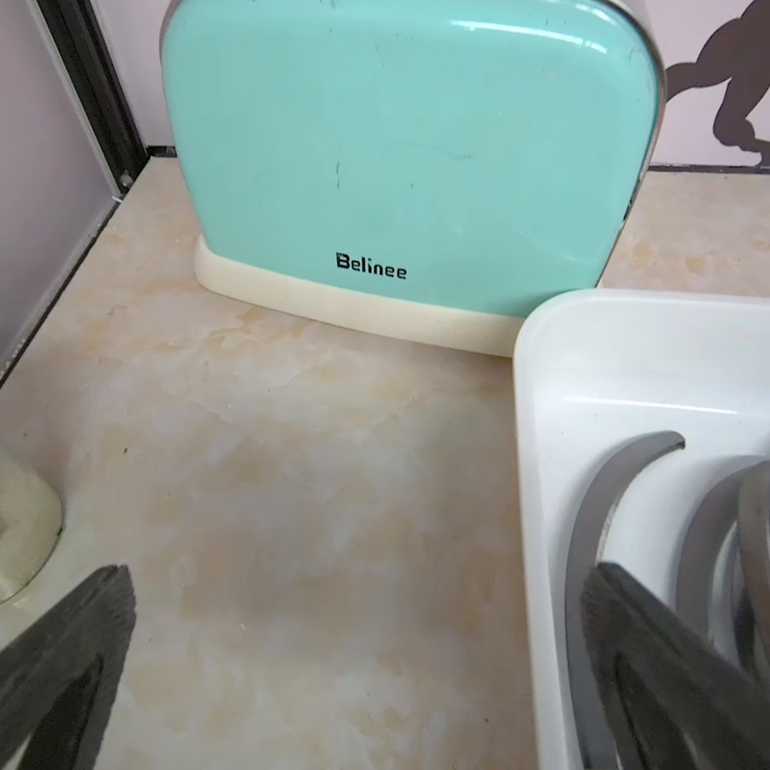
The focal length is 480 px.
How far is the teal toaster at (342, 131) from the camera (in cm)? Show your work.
Physical span ≈ 22.9 cm
Opposite edges: (172, 130), (655, 135)
Apparent span = sqrt((655 - 172)^2 + (135 - 130)^2) = 483 px
Depth = focal length * physical span / apparent span = 480 * 22.9 / 483 = 22.8 cm
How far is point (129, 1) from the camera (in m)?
0.418
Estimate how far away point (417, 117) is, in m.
0.211
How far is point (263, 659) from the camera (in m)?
0.209
